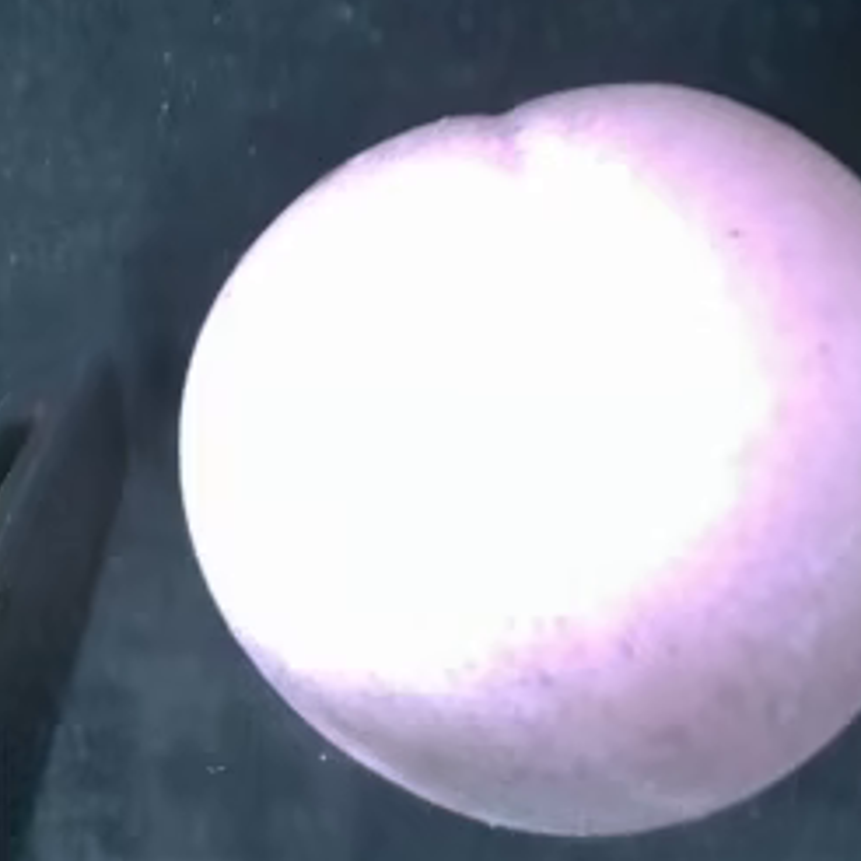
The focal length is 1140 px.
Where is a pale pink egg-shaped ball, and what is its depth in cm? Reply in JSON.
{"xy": [572, 418], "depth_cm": 7.9}
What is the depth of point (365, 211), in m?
0.085
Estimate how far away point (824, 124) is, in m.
0.108
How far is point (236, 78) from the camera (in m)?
0.108
